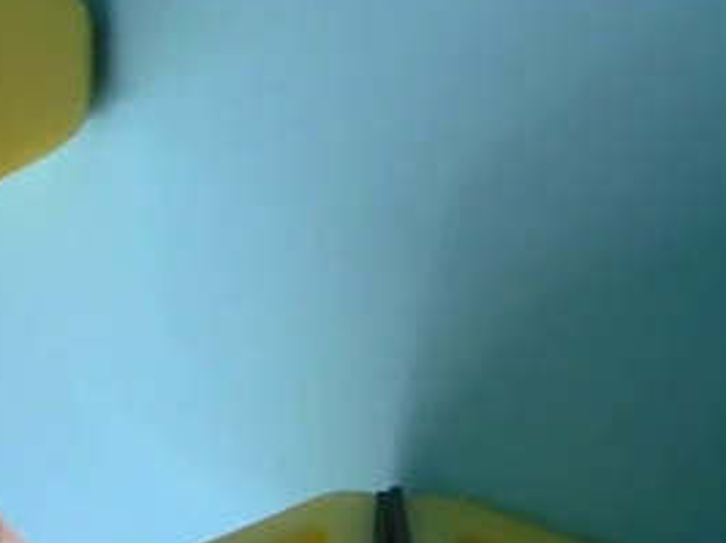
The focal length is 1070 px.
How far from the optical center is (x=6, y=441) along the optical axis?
0.13m

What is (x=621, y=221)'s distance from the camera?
0.08 m

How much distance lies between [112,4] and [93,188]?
0.78 inches

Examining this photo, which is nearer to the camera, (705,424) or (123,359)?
(705,424)

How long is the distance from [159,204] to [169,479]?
31mm

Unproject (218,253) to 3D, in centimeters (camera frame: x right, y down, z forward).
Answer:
(-1.4, -0.2, 10.2)

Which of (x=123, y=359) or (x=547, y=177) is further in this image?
(x=123, y=359)

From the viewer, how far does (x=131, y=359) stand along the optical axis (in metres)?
0.11

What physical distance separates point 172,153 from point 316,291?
2.0cm

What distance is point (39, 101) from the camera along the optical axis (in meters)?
0.10

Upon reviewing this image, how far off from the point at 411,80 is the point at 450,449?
0.03m

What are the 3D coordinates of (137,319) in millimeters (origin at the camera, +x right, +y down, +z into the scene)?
(-23, 5, 112)

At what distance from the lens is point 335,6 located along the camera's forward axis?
0.09 metres

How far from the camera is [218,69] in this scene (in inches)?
3.72

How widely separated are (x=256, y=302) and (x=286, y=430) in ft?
0.04

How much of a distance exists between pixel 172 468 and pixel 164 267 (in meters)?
0.02

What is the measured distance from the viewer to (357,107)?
87mm

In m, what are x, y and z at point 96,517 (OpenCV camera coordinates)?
(-0.031, 0.028, 0.128)

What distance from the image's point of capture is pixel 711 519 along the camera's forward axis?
8.1cm

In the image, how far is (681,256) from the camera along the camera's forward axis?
0.07 metres

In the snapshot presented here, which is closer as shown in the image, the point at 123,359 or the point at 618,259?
the point at 618,259
